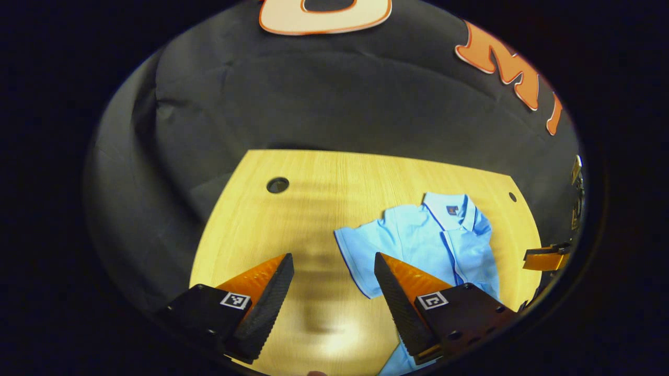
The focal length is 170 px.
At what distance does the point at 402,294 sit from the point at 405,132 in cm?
41.0

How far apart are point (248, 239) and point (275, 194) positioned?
134 millimetres

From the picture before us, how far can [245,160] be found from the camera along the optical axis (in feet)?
1.449

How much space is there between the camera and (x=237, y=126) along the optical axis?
1.194 ft

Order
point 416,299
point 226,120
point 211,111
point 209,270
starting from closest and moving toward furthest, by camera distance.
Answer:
point 416,299 → point 209,270 → point 211,111 → point 226,120

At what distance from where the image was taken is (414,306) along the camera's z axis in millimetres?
65

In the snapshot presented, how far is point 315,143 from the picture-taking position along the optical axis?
0.440 m

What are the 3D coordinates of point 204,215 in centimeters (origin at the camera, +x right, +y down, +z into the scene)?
(-46.2, 9.3, 45.8)

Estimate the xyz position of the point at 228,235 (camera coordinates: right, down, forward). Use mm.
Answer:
(-217, 100, 284)

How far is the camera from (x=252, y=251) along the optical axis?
0.270 m

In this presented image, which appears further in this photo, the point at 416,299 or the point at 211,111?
the point at 211,111

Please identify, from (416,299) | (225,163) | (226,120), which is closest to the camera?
(416,299)

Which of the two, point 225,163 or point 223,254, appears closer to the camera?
point 223,254

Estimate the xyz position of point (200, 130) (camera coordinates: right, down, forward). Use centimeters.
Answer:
(-35.5, -18.9, 30.7)

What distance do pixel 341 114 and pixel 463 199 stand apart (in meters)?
0.414

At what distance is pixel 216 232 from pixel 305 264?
0.688 ft

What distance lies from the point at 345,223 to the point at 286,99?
340 mm

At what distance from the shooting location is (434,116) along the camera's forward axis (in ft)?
1.072

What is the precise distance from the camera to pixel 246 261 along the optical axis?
0.835 ft

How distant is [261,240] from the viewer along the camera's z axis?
0.288 metres

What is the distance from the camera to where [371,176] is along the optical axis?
42.2cm

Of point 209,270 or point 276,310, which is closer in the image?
point 276,310

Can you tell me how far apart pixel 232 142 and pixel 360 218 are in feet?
1.361
